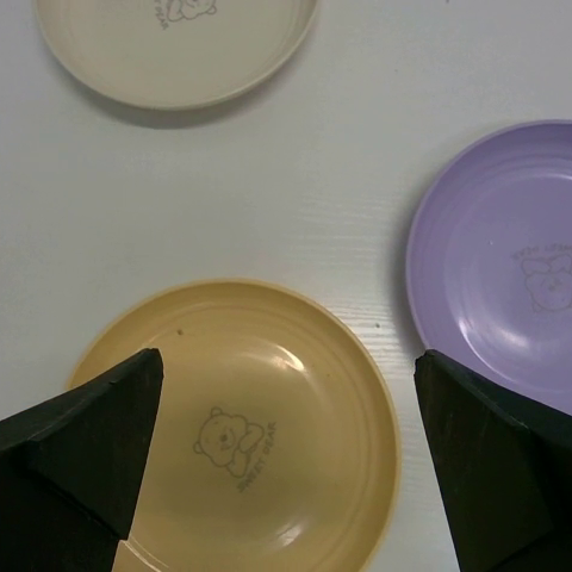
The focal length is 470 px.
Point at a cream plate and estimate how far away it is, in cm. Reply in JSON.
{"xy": [174, 35], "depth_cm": 33.2}
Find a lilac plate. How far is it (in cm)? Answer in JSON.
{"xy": [551, 275], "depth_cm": 29.7}
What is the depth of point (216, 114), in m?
0.323
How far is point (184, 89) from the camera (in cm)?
32.5
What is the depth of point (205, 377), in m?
0.289
